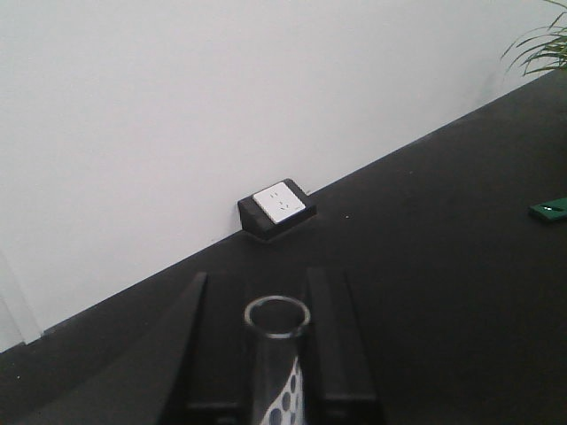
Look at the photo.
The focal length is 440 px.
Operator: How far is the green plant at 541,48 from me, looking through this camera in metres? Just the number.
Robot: 1.51
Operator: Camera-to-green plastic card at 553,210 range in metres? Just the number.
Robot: 0.80
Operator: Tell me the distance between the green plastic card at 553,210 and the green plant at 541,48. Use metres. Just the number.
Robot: 0.98
